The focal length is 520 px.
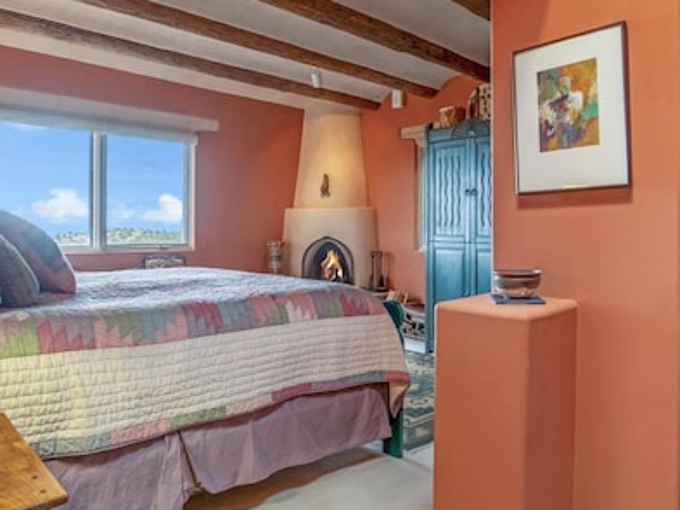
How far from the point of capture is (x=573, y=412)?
1529mm

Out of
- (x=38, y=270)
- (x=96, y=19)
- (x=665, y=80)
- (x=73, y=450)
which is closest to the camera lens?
(x=665, y=80)

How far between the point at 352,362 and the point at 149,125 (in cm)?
361

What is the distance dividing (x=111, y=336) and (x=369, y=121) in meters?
4.61

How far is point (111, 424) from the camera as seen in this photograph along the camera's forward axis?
6.10ft

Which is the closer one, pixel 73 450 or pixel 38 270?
pixel 73 450

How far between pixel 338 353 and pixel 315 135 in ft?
13.0

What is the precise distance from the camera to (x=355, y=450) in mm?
2758

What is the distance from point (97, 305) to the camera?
2.11 m

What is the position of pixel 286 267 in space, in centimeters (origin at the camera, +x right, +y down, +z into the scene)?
(-56, 13, 596)

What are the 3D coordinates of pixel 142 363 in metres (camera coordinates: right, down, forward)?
(-0.67, 0.37, 1.94)

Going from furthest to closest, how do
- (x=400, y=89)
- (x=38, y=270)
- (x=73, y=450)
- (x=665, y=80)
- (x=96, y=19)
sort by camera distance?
(x=400, y=89), (x=96, y=19), (x=38, y=270), (x=73, y=450), (x=665, y=80)

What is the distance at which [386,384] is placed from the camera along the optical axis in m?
2.60

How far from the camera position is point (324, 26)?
397cm

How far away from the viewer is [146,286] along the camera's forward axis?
8.81ft

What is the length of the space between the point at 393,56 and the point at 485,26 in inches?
38.9

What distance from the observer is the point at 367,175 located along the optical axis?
602 centimetres

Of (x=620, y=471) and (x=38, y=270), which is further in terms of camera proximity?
(x=38, y=270)

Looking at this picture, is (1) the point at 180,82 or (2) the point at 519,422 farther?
(1) the point at 180,82

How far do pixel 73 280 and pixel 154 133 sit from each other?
10.0 feet

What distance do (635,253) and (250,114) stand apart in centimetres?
493

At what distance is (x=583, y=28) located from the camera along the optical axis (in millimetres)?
1441

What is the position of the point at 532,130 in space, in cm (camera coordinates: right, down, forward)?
(62, -40, 160)
